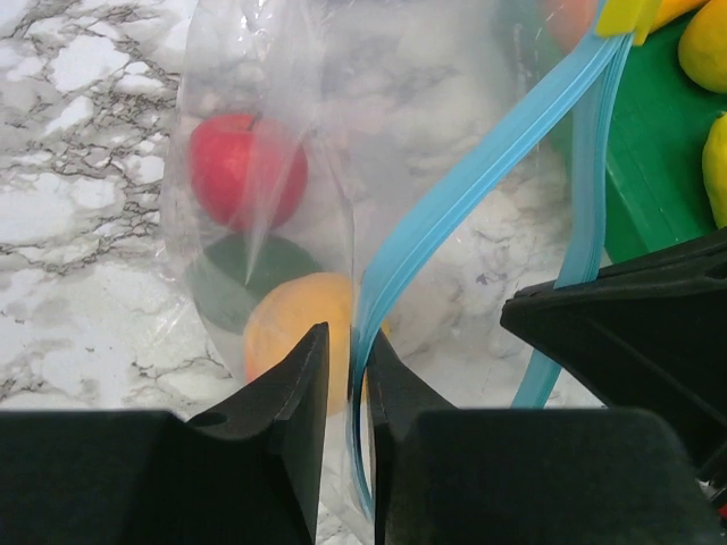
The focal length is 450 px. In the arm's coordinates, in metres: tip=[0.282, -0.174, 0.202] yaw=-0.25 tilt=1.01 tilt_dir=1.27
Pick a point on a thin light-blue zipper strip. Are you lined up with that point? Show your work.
Thin light-blue zipper strip: pixel (594, 108)
Spot straight below the gripper: (336, 335)
Offset right in the picture ≈ 0.067 m
Offset up in the picture ≈ 0.062 m
Picture right, in the arm's axes = (cos(yaw), sin(yaw)) = (cos(-0.25), sin(-0.25)) = (0.969, -0.247)
Picture up, in the arm's axes = (-sin(yaw), cos(yaw)) = (0.247, 0.969)
Move = offset right * picture right + offset up * picture up = 0.067 * (0.969, -0.247) + 0.062 * (0.247, 0.969) = (0.080, 0.044) m
Goal = tip + move = (0.282, -0.174) + (0.080, 0.044) = (0.362, -0.130) m
Distance to move = sqrt(0.080^2 + 0.044^2) = 0.091 m
Lined up (within 0.02 m)? 0.091 >= 0.02, so no
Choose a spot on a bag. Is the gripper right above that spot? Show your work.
Bag: pixel (347, 131)
Spot straight below the gripper: (336, 335)
Offset right in the picture ≈ 0.007 m
Offset up in the picture ≈ 0.160 m
Picture right, in the arm's axes = (cos(yaw), sin(yaw)) = (cos(-0.25), sin(-0.25)) = (0.969, -0.247)
Picture up, in the arm's axes = (-sin(yaw), cos(yaw)) = (0.247, 0.969)
Move = offset right * picture right + offset up * picture up = 0.007 * (0.969, -0.247) + 0.160 * (0.247, 0.969) = (0.046, 0.153) m
Goal = tip + move = (0.282, -0.174) + (0.046, 0.153) = (0.328, -0.021) m
Distance to move = sqrt(0.046^2 + 0.153^2) = 0.160 m
Lined up (within 0.02 m)? 0.160 >= 0.02, so no
